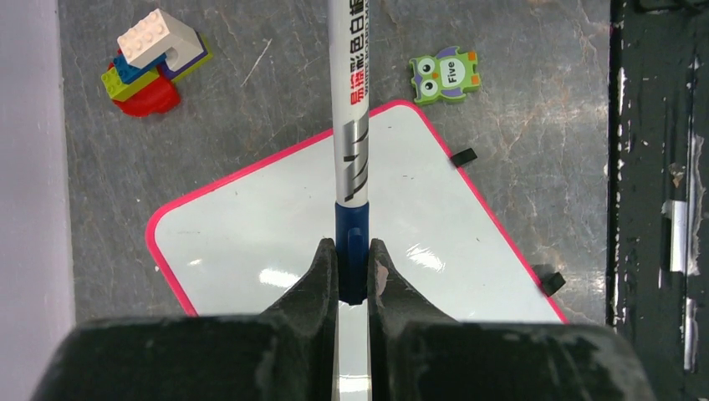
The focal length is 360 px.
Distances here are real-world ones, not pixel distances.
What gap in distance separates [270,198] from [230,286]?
0.242 feet

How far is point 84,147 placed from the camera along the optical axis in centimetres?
51.4

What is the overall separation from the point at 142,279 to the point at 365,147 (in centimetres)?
51.7

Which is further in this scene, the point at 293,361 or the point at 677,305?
the point at 677,305

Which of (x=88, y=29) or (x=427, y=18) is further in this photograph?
(x=88, y=29)

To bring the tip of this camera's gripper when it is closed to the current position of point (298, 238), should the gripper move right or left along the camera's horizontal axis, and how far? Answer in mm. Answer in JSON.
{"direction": "left", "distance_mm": 47}

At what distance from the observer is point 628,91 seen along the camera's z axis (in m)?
0.356

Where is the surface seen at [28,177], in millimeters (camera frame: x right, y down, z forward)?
(-464, -34, 501)

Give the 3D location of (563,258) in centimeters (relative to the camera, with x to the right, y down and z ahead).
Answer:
(21.3, 6.0, 37.7)

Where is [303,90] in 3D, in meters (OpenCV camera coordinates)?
(-0.067, -0.133, 0.433)

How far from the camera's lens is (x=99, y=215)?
51.4cm

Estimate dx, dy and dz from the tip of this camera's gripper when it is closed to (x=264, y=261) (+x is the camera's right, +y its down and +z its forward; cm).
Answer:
(-7.0, 2.6, 12.4)

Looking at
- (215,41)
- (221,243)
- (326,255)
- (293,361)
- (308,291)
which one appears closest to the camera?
(293,361)

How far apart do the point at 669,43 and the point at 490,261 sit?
0.273 metres

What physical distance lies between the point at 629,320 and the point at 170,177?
0.563 metres

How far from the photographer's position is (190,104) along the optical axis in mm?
470

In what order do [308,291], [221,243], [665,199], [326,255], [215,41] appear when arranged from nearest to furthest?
[308,291] < [326,255] < [221,243] < [665,199] < [215,41]

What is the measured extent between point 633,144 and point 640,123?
0.072 feet

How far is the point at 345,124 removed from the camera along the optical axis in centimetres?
9.8

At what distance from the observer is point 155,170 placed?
0.488 meters

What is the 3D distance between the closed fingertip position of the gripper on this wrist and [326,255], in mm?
32

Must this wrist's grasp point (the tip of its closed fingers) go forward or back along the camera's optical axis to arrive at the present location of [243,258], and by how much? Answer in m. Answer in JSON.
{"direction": "forward", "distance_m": 0.119}

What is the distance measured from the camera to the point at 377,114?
1.167ft

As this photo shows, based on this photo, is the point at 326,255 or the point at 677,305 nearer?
the point at 326,255

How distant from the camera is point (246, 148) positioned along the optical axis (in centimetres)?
45.4

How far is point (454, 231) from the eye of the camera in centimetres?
34.4

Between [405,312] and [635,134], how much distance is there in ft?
1.294
